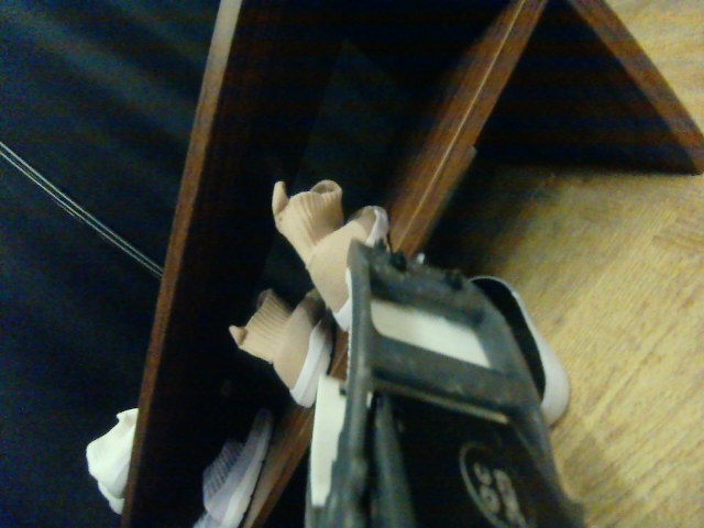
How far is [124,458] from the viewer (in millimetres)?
324

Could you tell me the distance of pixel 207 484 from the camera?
13.29 inches

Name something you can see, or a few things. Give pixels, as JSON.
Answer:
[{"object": "white high-top shoes", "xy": [111, 461]}, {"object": "pale lilac knit shoes", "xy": [237, 484]}]

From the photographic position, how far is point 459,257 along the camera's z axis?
334mm

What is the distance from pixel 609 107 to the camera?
17.0cm
